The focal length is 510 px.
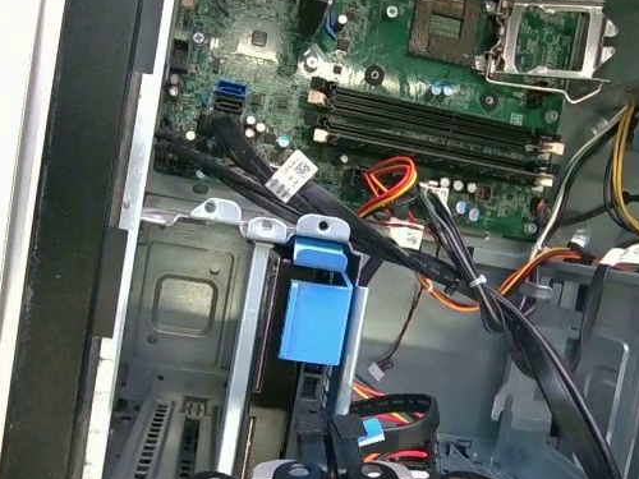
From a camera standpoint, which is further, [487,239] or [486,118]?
[487,239]

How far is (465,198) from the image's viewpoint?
1.046 ft

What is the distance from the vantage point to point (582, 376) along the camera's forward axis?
0.893 ft

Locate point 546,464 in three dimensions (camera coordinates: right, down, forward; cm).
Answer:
(12.8, 12.7, 29.0)

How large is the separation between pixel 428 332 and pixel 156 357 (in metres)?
0.176

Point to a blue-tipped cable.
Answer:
[381, 422]

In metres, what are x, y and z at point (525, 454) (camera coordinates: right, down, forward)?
(0.123, 0.129, 0.307)

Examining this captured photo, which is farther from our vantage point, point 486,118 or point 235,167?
point 486,118

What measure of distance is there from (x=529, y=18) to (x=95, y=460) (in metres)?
0.333

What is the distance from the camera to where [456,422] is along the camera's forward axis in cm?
34.8

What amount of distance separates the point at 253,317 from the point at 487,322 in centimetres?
15.2

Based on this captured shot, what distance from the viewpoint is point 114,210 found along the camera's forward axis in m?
0.140

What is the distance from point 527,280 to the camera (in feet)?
1.024

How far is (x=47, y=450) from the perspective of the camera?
5.33 inches

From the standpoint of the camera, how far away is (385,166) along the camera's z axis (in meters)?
0.272

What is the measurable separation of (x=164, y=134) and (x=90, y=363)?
0.149m

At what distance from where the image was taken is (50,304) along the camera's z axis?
133mm
